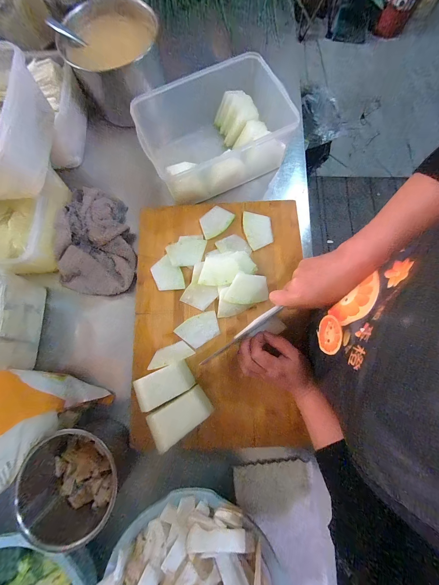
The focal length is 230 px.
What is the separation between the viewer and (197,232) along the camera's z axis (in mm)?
444

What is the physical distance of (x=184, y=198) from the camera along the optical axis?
1.491 ft

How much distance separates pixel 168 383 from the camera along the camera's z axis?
0.331 metres

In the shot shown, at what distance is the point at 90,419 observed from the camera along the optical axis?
37.2 centimetres

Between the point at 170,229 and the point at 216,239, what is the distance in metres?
0.093

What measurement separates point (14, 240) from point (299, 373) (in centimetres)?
52.2

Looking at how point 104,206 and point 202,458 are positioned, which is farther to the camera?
point 104,206

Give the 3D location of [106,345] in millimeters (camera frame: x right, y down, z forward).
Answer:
(-215, 102, 429)

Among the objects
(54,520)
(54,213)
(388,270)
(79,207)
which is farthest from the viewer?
(79,207)

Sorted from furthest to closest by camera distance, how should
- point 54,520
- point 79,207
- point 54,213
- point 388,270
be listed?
point 79,207 → point 54,213 → point 54,520 → point 388,270

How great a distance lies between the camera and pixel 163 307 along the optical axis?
41.4cm

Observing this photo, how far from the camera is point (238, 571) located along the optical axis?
0.258 metres

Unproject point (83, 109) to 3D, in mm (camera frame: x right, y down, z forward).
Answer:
(-294, -396, 490)

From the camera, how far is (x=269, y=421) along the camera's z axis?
36.5 centimetres

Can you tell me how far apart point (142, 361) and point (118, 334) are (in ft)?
0.299

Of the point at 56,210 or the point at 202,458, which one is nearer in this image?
the point at 202,458

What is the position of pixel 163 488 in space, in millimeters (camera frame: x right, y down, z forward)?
(-83, 289, 334)

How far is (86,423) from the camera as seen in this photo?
1.197 ft

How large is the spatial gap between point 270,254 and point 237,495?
0.400 metres

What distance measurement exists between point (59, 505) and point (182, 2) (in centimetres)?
114.5

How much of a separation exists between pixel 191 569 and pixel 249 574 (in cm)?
6.9

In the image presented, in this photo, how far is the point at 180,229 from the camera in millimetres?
444

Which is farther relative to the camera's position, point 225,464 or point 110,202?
point 110,202
